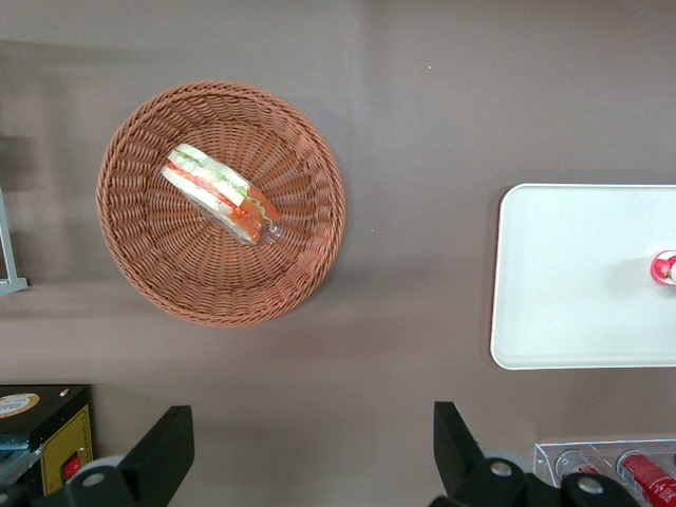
With respect to the gripper tips, the lateral displacement of the sandwich at (220, 192) is 11.4 centimeters left.
According to the wrist camera, the sandwich at (220, 192) sits relative to the claw's center line at 7.7 centimeters up.
From where the picture was taken, the round reddish-brown basket at (138, 265) is about 51.2 centimeters away.
Centering the tool tip on the round reddish-brown basket at (138, 265) calls for a sideways translation of 24.0 centimeters left.
